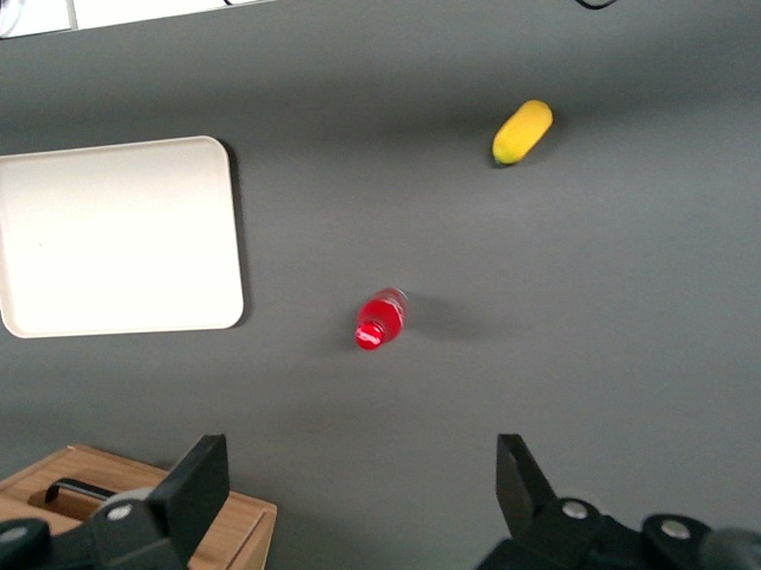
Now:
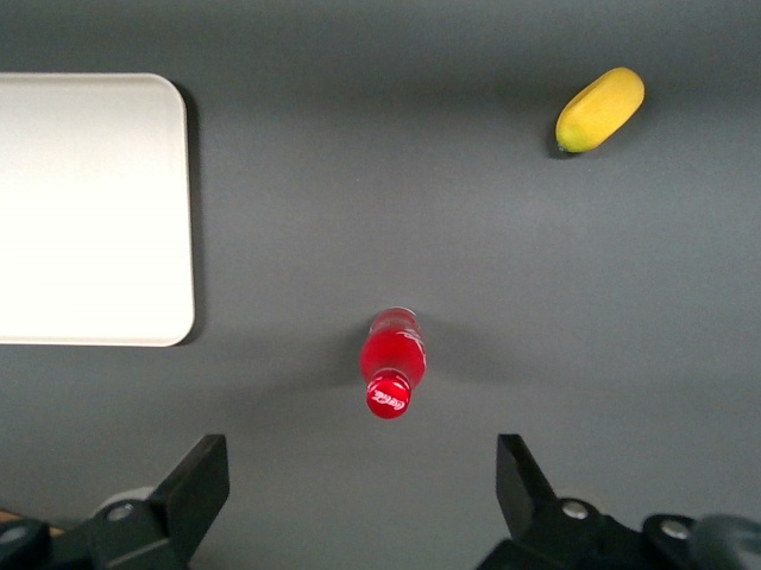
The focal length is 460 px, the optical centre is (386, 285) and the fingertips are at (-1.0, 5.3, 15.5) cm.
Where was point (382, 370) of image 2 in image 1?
[366, 320]
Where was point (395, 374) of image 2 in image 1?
[374, 323]
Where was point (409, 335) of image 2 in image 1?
[389, 302]
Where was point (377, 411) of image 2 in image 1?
[362, 345]
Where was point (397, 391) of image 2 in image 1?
[375, 332]
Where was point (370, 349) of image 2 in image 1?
[362, 311]
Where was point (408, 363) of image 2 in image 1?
[386, 318]
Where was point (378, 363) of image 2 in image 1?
[365, 318]
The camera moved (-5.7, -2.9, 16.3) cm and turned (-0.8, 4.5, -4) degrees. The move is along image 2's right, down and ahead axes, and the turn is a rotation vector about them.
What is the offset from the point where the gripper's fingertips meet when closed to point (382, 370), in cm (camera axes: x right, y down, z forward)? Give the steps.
Same point in image 1: (366, 320)
Lens distortion: small
With the camera's turn undone = (366, 320) rotated by (0.8, -4.5, 4) degrees = (327, 311)
Disparity in y = 311 − 370 = -59 px
Pixels from centre = 311 − 285 = 26 px
Depth = (focal length × move down − pixels from centre × move ahead) / disparity = (460 × (-2.9) − 26 × 16.3) / (-59) = (-1334 − 423.8) / (-59) = -1757.8 / (-59) = 29.8 cm
Right of the camera = (x − centre x) × depth / focal length = (382 − 386) × 29.8 / 460 = -0.3 cm
Down from the camera = (y − centre y) × depth / focal length = (370 − 285) × 29.8 / 460 = 5.5 cm
Offset = (right, down, depth) − fingertips = (-0.3, 5.5, 29.8) − (-1.0, 5.3, 15.5) = (0.7, 0.2, 14.3) cm
If I closed now, would that point be between the fingertips? no
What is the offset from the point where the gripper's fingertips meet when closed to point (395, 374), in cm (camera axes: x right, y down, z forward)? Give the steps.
Same point in image 1: (374, 323)
Lens distortion: small
With the camera's turn undone = (374, 323) rotated by (0.8, -4.5, 4) degrees = (335, 315)
Disparity in x = 335 − 395 = -60 px
Pixels from centre = 335 − 386 = -51 px
Depth = (focal length × move right − pixels from centre × move ahead) / disparity = (460 × (-5.7) − (-51) × 16.3) / (-60) = (-2622 − (-831.3)) / (-60) = -1790.7 / (-60) = 29.8 cm
Right of the camera = (x − centre x) × depth / focal length = (395 − 386) × 29.8 / 460 = 0.6 cm
Down from the camera = (y − centre y) × depth / focal length = (374 − 285) × 29.8 / 460 = 5.8 cm
Offset = (right, down, depth) − fingertips = (0.6, 5.8, 29.8) − (-1.0, 5.3, 15.5) = (1.6, 0.5, 14.3) cm
If I closed now, would that point be between the fingertips? no
